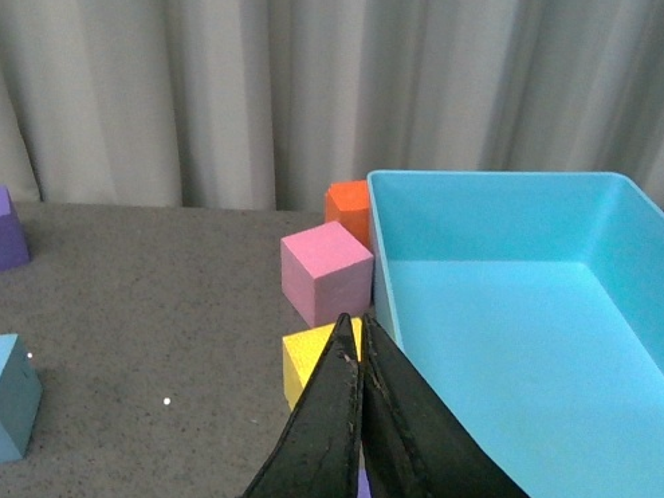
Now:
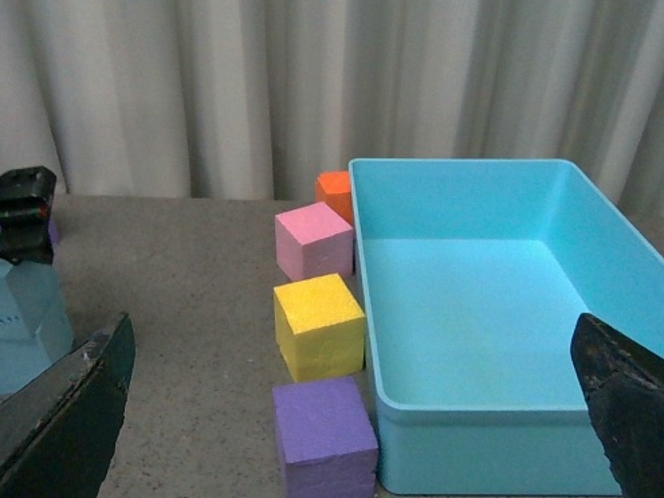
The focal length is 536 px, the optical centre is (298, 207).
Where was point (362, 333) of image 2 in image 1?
hidden
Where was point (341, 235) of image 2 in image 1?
[359, 264]
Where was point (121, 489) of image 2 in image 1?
out of view
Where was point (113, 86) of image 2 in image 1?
[91, 81]
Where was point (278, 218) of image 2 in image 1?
[284, 241]
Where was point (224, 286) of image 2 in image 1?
[222, 321]
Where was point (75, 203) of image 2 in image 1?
[50, 213]
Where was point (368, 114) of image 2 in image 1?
[384, 114]
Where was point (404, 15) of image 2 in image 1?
[428, 0]
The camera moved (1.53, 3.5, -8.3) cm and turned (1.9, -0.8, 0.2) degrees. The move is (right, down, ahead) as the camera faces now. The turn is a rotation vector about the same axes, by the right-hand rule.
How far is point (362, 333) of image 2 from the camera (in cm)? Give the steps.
Match in image 1: hidden, so can't triangulate
Depth ~ 42.9 cm
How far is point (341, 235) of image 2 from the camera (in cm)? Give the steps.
Match in image 1: (359, 264)
Lens distortion: small
With the camera's turn undone = (359, 264) rotated by (-1.9, 0.8, -0.2) degrees = (367, 282)
Parallax in y = 282 - 235 = 47 px
Pixels from centre = 282 - 207 = 75 px
Depth = (focal length * move down - pixels from centre * move ahead) / parallax = (536 * 3.5 - 75 * (-8.3)) / 47 = (1876 - (-622.5)) / 47 = 2498.5 / 47 = 53.2 cm
